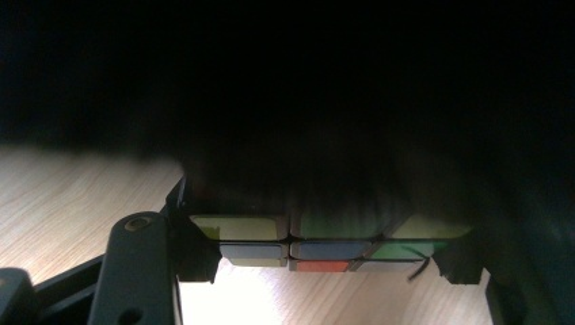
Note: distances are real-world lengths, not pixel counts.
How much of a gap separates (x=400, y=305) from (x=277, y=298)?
0.055m

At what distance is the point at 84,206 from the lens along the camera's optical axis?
18.5cm

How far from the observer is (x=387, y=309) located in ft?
0.420

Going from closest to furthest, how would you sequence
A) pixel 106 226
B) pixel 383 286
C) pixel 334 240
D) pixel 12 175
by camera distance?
pixel 334 240
pixel 383 286
pixel 106 226
pixel 12 175

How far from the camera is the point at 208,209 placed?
7.9cm

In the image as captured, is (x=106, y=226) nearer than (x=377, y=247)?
No

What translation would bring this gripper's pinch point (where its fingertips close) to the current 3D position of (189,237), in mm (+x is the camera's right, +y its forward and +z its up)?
(-37, -30, -19)

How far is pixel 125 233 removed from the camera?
0.224 ft

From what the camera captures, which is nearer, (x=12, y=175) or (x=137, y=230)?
(x=137, y=230)

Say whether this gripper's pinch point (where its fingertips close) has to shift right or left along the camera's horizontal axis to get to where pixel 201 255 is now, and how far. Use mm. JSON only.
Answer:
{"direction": "left", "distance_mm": 35}

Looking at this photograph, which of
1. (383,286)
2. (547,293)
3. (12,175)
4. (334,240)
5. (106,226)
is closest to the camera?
(547,293)

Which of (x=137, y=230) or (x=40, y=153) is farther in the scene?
(x=40, y=153)

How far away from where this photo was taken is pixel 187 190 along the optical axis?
3.28 inches

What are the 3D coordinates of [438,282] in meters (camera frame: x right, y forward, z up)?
(0.067, 0.130, -0.053)

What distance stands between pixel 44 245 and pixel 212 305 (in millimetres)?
116

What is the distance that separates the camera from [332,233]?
80mm

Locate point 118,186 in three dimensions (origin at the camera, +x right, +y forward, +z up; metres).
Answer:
(-0.108, 0.188, -0.015)

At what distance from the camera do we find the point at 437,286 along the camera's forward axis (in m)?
0.129

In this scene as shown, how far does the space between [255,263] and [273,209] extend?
30 millimetres

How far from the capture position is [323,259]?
0.303ft

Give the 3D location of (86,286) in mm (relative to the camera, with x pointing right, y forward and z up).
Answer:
(-46, 67, -29)

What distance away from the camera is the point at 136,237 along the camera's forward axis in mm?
67

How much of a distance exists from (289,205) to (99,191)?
164 mm

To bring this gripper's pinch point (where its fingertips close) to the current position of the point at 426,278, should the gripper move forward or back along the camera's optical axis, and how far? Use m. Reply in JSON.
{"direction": "forward", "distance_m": 0.020}

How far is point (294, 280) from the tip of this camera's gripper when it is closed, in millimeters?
62
